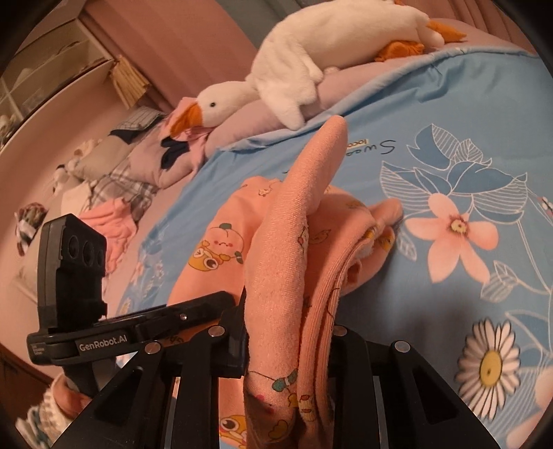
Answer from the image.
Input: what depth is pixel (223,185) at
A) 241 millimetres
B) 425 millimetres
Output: B
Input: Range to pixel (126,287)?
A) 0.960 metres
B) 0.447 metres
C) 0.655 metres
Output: B
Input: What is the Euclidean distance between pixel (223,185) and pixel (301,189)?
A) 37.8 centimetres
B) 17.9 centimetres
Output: A
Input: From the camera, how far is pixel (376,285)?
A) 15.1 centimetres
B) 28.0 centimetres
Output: A
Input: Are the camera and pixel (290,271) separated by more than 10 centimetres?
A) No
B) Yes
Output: A
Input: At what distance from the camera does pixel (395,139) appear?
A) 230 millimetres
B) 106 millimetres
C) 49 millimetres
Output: A
